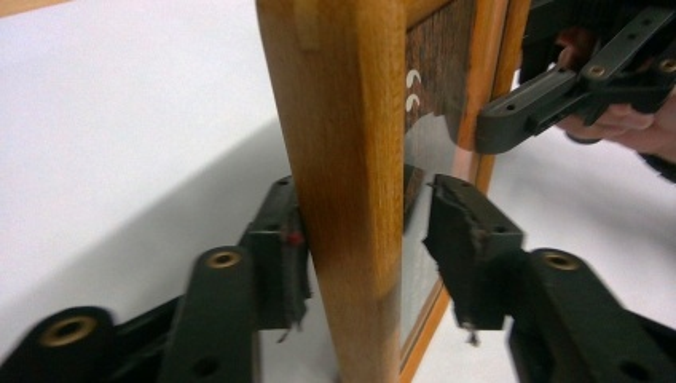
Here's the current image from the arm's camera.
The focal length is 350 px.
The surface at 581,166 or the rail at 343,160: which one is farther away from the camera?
the surface at 581,166
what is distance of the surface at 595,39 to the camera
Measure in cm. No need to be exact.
17 centimeters
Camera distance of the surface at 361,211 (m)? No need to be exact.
0.07 meters
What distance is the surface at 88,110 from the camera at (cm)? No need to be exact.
21 centimeters
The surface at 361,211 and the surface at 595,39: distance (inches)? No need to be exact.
7 inches
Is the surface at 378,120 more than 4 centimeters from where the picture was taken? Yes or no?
yes
